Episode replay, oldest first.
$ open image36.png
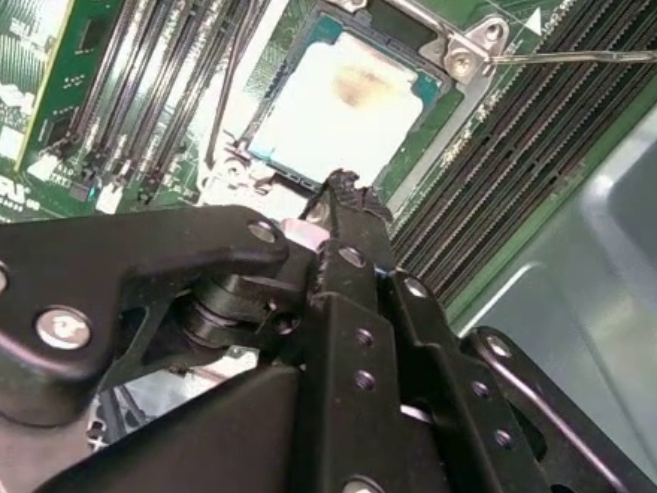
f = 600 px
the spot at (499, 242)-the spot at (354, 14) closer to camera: the spot at (354, 14)
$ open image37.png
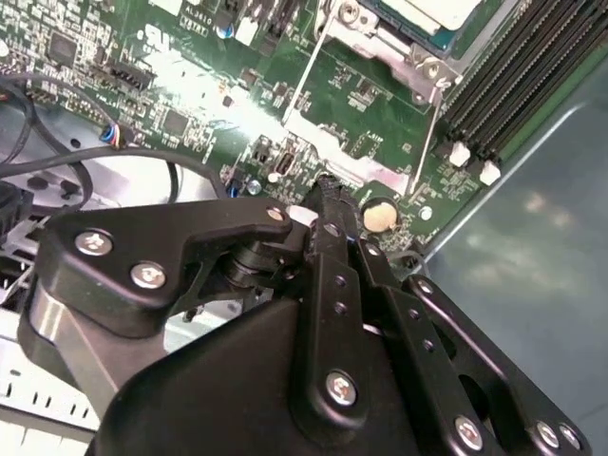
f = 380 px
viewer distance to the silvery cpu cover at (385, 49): 17 centimeters
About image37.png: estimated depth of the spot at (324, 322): 8 centimeters
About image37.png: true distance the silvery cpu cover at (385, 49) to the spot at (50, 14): 15 centimeters
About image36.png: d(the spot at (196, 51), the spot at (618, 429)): 17 centimeters
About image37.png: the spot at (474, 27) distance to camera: 17 centimeters
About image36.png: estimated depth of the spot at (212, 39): 19 centimeters
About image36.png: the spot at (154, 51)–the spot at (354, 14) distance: 6 centimeters
